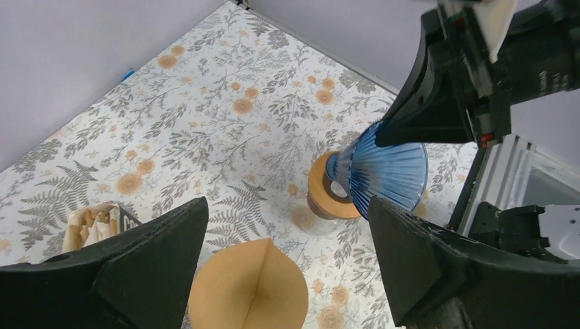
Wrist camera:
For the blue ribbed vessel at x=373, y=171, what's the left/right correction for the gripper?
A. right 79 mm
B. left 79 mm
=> A
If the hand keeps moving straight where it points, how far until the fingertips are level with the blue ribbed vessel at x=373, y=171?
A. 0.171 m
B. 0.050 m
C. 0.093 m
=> C
